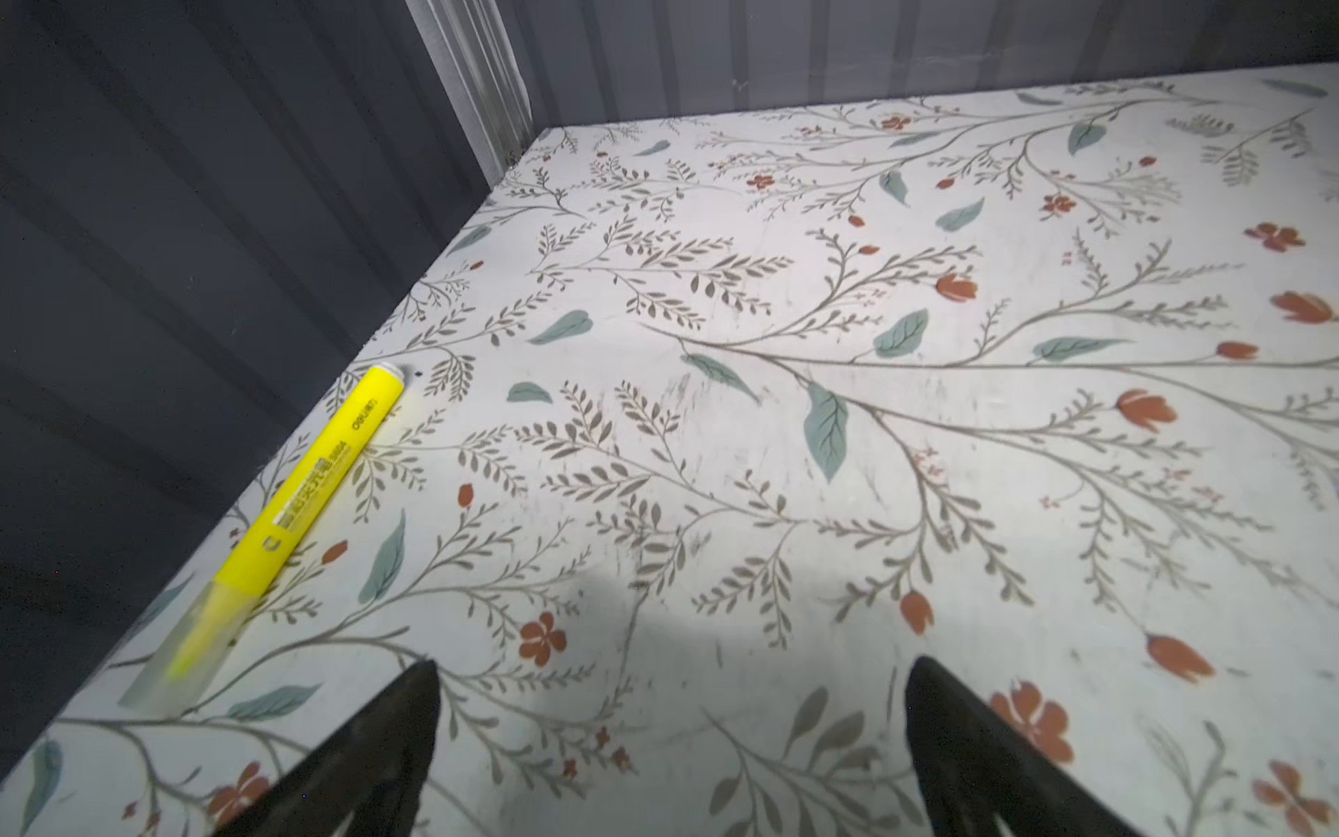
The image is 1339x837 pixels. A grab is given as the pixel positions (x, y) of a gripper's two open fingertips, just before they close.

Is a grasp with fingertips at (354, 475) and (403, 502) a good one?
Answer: No

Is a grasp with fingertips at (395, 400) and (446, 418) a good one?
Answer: No

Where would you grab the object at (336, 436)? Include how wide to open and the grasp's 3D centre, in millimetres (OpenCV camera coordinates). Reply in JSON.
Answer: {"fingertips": [[239, 534], [381, 480]], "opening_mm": 58, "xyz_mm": [-141, 33, 184]}

